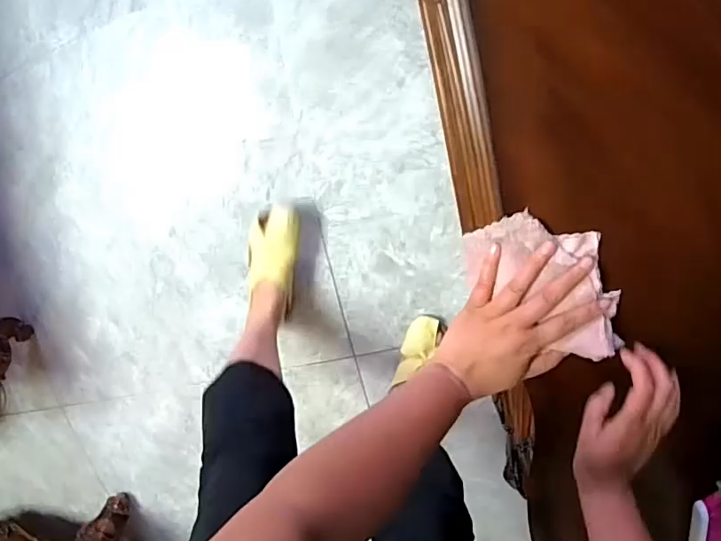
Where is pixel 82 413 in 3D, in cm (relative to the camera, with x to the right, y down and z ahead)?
(-70.3, 33.8, 119.5)

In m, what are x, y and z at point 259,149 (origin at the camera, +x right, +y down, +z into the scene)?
(-0.194, -0.229, 1.009)

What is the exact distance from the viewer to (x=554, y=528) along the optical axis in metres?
0.590

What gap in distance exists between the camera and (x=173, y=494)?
1232 millimetres

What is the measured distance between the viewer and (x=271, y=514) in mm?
327

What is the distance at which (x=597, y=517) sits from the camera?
0.449 metres

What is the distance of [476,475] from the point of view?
3.985 ft

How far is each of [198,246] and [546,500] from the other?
78.9 centimetres

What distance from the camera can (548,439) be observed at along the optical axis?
556 millimetres

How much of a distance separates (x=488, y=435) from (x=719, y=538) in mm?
642

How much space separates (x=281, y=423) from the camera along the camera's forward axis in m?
0.730

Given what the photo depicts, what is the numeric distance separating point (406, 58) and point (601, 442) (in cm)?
74.7

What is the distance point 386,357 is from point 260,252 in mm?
348

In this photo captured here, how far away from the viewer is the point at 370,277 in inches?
42.11

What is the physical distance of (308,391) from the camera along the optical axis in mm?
1136

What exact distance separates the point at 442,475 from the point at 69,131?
38.18 inches

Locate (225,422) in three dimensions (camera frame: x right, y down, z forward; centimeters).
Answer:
(-17.3, 18.8, 65.5)
